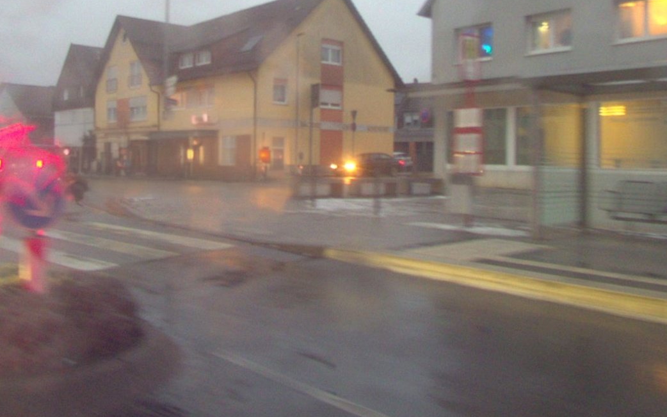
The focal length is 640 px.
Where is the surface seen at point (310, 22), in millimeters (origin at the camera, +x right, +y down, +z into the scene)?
(-1452, -11273, 39249)

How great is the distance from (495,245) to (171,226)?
214 inches

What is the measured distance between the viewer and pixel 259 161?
37.2m

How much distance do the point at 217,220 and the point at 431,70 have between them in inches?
785

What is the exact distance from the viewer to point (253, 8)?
4566 centimetres

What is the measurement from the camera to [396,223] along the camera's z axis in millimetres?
11073

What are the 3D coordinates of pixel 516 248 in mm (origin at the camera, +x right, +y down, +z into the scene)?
(2202, 456, 8287)

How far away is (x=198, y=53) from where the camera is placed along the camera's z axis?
4227 centimetres

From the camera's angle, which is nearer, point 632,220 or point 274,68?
point 632,220

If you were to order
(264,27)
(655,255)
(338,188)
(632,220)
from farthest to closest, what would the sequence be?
(264,27), (338,188), (632,220), (655,255)

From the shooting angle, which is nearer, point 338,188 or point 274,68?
point 338,188

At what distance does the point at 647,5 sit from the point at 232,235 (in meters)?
17.4

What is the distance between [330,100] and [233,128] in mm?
6755

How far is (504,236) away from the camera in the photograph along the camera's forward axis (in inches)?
377

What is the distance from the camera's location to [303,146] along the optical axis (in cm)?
3950

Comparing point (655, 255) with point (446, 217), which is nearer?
point (655, 255)

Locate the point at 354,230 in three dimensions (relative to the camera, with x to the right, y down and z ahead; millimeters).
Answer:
(310, 326, 10159)

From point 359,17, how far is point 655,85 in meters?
33.9

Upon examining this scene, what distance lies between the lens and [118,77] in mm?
49751

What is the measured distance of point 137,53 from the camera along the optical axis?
47541mm

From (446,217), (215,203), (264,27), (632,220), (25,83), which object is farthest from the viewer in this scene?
(25,83)

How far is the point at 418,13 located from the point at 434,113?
4471mm

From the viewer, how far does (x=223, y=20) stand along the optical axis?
47704mm
